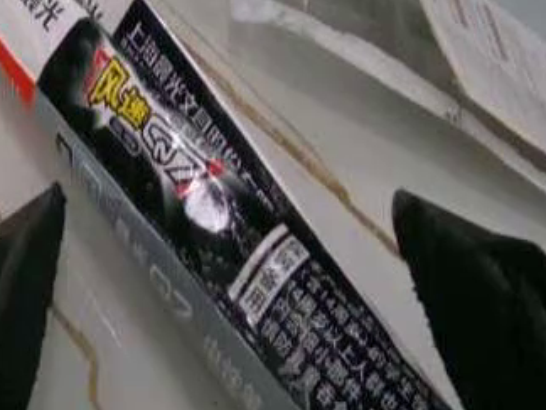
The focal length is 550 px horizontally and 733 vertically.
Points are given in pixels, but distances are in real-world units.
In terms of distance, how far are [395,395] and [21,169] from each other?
89 millimetres

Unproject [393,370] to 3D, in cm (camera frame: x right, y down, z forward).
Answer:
(2.3, 2.4, 11.3)

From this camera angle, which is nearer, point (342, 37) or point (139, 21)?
point (139, 21)

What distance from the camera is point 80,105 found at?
12.3 centimetres

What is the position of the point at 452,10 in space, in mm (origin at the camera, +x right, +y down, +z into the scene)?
(72, -60, 243)

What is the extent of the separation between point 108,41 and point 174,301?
0.05 metres

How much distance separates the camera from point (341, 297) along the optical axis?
116mm

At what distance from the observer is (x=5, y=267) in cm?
9.3

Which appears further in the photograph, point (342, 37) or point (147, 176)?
point (342, 37)

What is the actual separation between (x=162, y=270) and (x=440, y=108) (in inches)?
4.51

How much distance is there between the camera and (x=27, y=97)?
128mm

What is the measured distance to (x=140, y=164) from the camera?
0.390ft

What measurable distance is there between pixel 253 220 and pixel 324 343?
24 mm

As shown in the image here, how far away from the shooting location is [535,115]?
0.22 m

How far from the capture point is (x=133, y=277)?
0.12 meters

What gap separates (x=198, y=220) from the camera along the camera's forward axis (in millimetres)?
116

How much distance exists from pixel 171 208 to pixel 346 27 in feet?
0.35

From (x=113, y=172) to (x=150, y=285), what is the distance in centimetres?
2.1

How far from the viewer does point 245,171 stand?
122 millimetres

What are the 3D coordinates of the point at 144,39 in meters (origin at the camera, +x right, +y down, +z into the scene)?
(-0.032, -0.031, 0.133)
